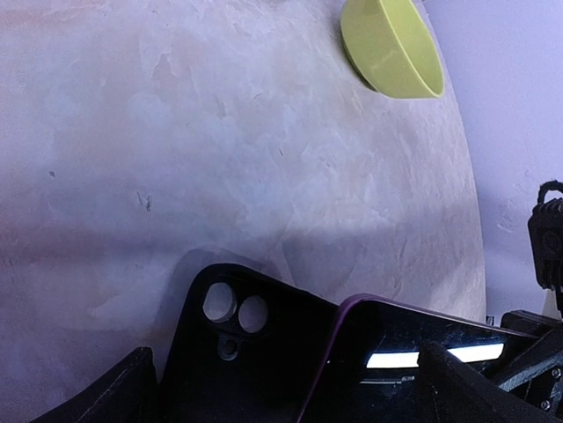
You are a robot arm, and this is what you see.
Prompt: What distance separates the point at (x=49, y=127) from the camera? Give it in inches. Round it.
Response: About 3 in.

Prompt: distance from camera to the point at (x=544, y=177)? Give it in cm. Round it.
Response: About 44 cm from the camera.

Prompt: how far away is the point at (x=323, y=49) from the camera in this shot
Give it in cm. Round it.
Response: I'd estimate 20 cm.

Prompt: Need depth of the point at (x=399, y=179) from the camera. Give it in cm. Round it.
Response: I'd estimate 25 cm.

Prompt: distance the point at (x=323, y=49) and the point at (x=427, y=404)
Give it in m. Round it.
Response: My estimate is 0.21 m.

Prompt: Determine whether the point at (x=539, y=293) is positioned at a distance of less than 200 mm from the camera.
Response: nope

